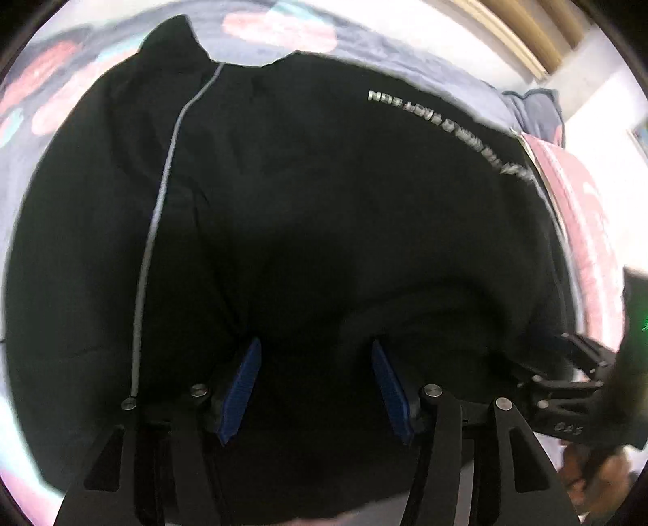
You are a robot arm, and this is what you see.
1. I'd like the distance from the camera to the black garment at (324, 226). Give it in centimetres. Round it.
13 cm
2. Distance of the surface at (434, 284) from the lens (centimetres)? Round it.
13 cm
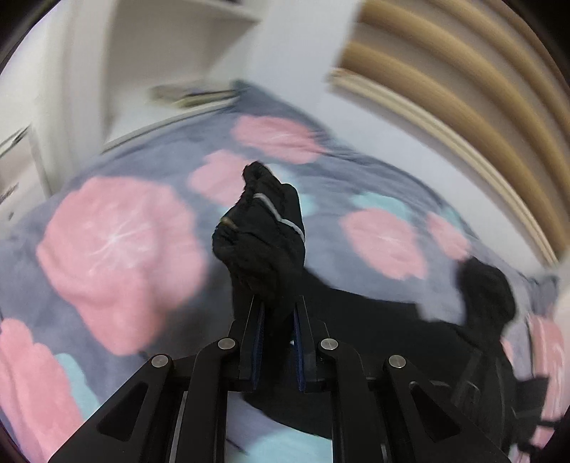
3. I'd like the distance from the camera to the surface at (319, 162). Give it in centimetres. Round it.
64 cm
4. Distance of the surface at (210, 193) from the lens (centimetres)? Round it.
40 cm
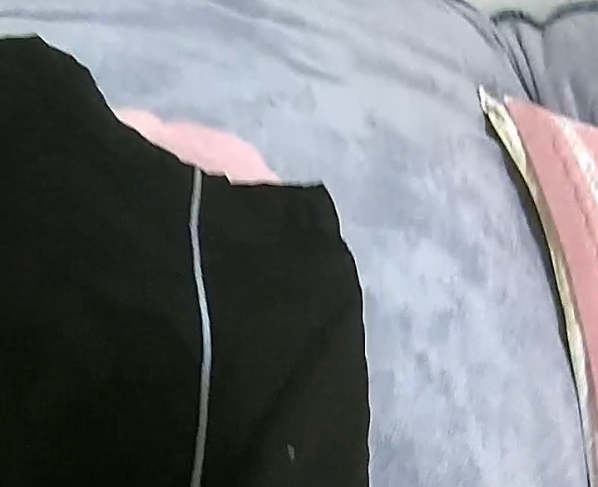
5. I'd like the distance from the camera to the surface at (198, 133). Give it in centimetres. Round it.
30 cm
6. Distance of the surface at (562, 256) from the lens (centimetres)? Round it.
45 cm
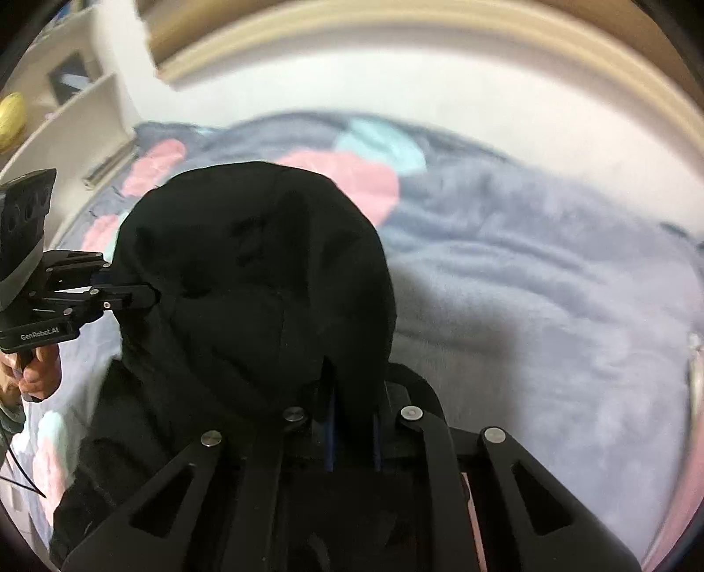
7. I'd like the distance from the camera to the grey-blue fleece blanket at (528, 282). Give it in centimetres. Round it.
24 cm
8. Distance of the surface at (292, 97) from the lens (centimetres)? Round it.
51 cm
